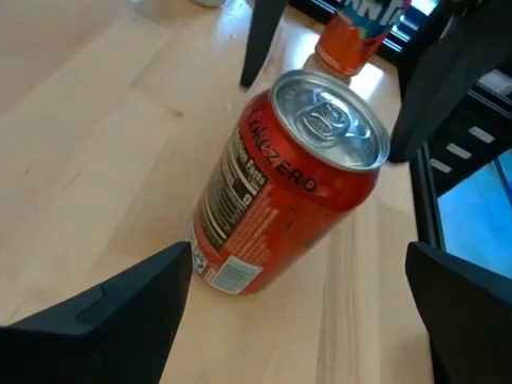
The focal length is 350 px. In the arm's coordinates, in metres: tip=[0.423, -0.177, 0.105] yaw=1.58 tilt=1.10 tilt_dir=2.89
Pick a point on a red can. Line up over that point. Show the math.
Red can: at (294, 176)
Spot straight below the gripper: (196, 346)
Error right in the picture ~ -0.002 m
Error up in the picture ~ 0.030 m
Picture right, in the arm's axes = (cos(yaw), sin(yaw)) = (cos(1.58), sin(1.58)) = (-0.009, 1.000)
Picture up, in the arm's axes = (-sin(yaw), cos(yaw)) = (-1.000, -0.009)
Move = error right * picture right + error up * picture up = -0.002 * (-0.009, 1.000) + 0.030 * (-1.000, -0.009) = (-0.030, -0.002) m
Goal = tip + move = (0.423, -0.177) + (-0.030, -0.002) = (0.393, -0.179) m
Distance to move = sqrt((-0.030)**2 + (-0.002)**2) = 0.030 m
Lined up to begin with (within 0.02 m)? 0.030 >= 0.02, so no
